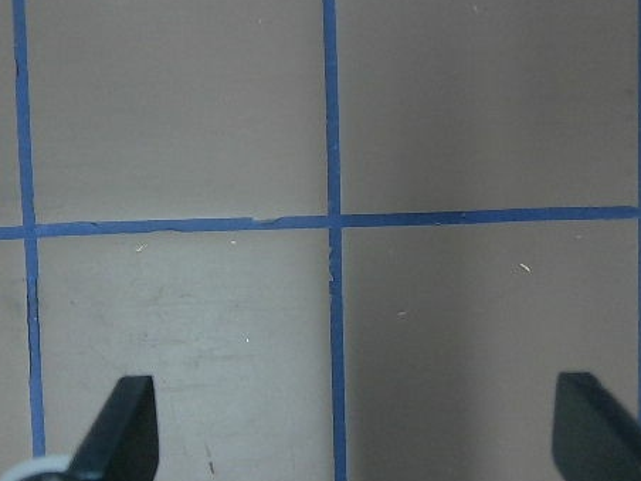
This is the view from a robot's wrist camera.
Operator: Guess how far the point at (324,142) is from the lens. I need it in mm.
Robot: 514
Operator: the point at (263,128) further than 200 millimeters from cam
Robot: Yes
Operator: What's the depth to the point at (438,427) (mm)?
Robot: 532
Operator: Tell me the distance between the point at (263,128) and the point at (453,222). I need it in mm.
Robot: 165
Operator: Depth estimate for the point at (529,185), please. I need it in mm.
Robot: 518
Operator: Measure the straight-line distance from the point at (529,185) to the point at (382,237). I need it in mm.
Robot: 121
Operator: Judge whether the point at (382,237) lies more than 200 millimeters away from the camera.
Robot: Yes
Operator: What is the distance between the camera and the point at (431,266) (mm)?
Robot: 522
